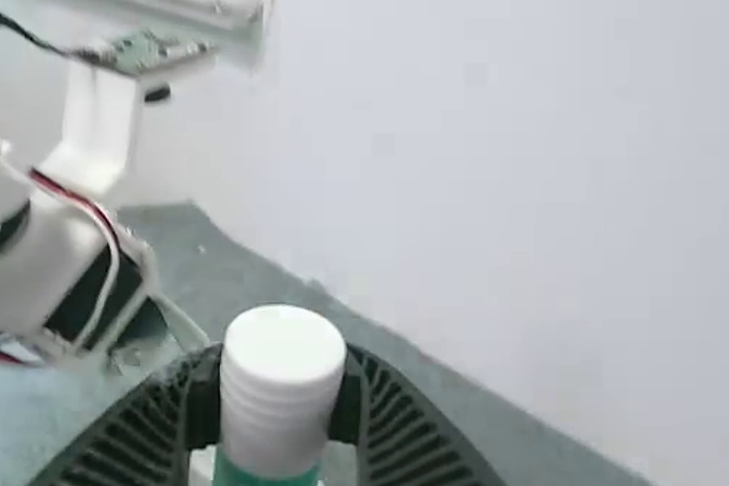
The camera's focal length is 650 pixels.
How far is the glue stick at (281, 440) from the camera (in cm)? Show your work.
Actual size ≈ 1.9 cm
Edge pixels: (220, 436), (324, 444)
Size in the image = sqrt((324 - 220)^2 + (444 - 436)^2) = 104 px
Depth = focal length * actual size / size in the image = 650 * 1.9 / 104 = 11.9 cm
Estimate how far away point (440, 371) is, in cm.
62.4
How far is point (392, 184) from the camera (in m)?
0.654
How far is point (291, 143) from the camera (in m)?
0.739
